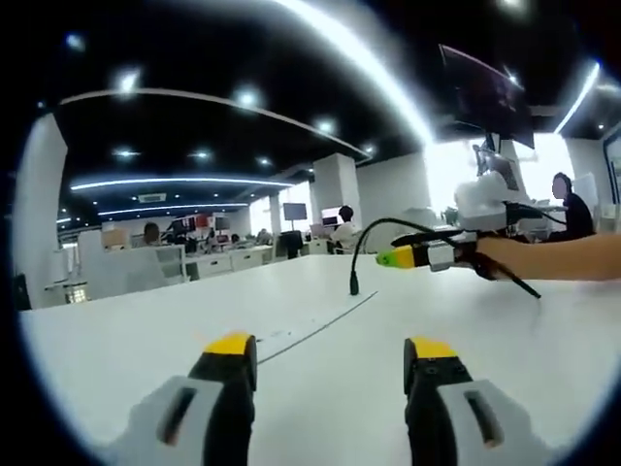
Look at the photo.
Operator: Estimate the true distance between pixel x=343, y=245 and the strip located at x=323, y=327. Roughly is fine.
Robot: 2.9 m
Operator: Estimate the true distance between pixel x=311, y=328 and pixel x=206, y=98. Roughly is fine.
Robot: 2.7 m
Operator: Estimate the true distance between pixel x=158, y=300 and pixel x=261, y=90. Roughly is fine.
Robot: 2.8 m
Operator: Estimate the true distance between pixel x=226, y=135 and pixel x=310, y=120. Roughly is fine.
Robot: 1.6 m
Operator: In this image, is the strip located at x=323, y=327 over 0.4 m away from the camera? Yes or no?
Robot: no
Operator: How far does the camera sit from pixel x=226, y=135? Roughly is fine.
Robot: 3.1 m
